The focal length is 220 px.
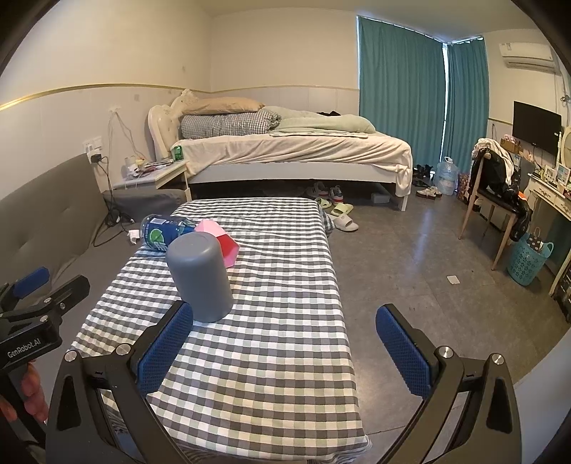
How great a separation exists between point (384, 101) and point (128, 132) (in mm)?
3173

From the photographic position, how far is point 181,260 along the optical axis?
8.57 inches

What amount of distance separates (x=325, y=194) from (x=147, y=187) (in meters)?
1.403

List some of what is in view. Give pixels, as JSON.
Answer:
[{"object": "chair", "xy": [493, 200]}]

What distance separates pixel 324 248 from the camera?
402mm

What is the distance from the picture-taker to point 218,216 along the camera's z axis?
518 millimetres

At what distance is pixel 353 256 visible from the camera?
121.0 cm

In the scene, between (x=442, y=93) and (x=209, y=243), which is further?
(x=442, y=93)

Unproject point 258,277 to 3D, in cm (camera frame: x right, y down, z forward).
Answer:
(-4.3, 5.8, 33.8)

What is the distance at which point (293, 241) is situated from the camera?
1.395ft

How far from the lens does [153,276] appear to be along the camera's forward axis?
0.333 m

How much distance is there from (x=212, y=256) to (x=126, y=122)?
1.640 m

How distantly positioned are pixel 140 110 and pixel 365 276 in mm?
1991

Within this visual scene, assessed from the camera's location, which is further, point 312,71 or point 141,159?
point 312,71

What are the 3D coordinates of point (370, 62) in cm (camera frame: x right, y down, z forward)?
(121.2, -253.7, 221.6)

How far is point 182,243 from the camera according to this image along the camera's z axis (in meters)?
0.236

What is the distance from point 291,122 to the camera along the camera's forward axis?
1909mm

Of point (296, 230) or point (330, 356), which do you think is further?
point (296, 230)
